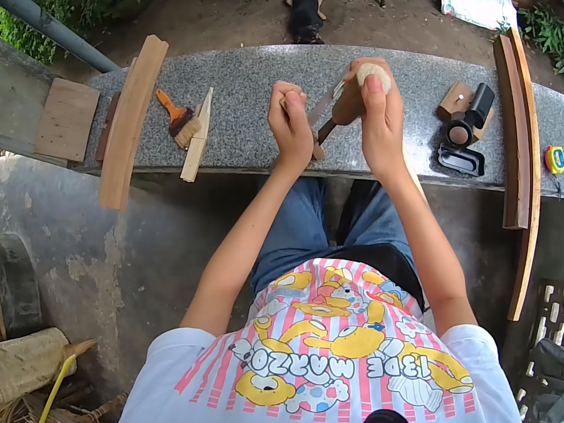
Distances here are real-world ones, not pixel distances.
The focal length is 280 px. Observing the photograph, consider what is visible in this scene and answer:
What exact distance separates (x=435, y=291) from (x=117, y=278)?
4.599ft

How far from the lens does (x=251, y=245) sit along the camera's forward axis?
16.09 inches

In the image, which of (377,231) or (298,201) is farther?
(298,201)

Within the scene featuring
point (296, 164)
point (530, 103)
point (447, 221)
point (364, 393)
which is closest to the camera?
point (364, 393)

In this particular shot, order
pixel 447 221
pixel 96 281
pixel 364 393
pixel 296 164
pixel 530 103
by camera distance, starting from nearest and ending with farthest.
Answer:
pixel 364 393, pixel 296 164, pixel 530 103, pixel 447 221, pixel 96 281

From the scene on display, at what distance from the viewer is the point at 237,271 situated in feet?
1.315

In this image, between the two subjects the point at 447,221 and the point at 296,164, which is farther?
the point at 447,221

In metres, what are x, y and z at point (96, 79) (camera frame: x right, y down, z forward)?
(-0.580, -0.401, 0.647)

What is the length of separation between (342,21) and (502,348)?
2.201 m

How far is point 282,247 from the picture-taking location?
0.588 m

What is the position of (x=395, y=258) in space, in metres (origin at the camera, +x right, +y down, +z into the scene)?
(0.194, 0.081, 0.443)

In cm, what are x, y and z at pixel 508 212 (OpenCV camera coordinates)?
(45.8, 0.5, 42.4)

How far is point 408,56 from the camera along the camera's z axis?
0.509m

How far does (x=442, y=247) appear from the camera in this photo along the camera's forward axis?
31.1 cm

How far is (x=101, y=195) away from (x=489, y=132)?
88.7cm

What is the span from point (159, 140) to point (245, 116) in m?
0.213

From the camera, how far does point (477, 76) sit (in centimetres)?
47.7

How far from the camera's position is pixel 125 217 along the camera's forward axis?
123.7 cm

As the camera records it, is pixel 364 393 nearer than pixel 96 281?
Yes

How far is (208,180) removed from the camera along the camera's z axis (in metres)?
1.381

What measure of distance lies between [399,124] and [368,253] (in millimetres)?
253

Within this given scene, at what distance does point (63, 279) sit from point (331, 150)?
172.6 cm

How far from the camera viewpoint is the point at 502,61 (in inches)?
16.95
